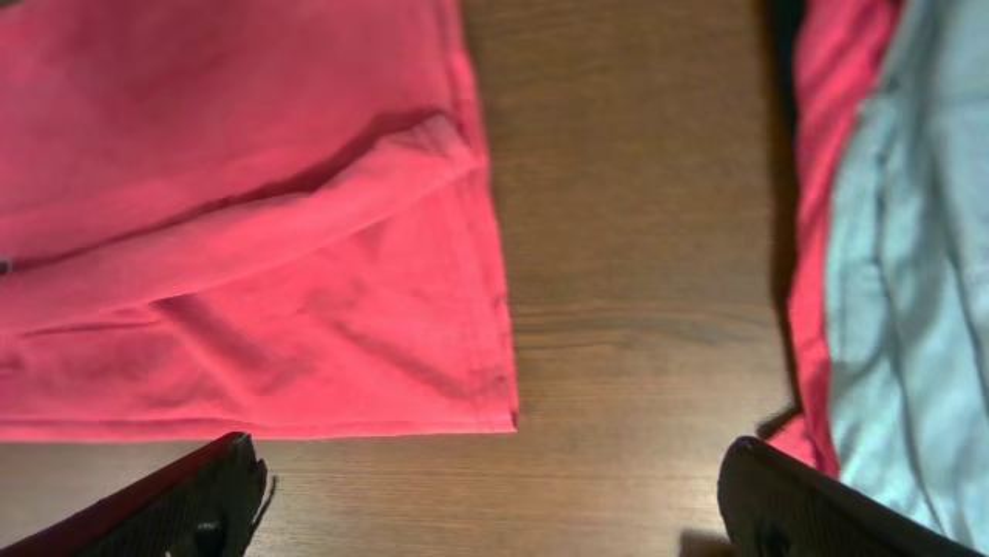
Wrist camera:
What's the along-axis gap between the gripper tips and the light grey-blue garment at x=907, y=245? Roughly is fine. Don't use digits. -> Thirteen centimetres.
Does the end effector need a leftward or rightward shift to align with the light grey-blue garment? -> Right.
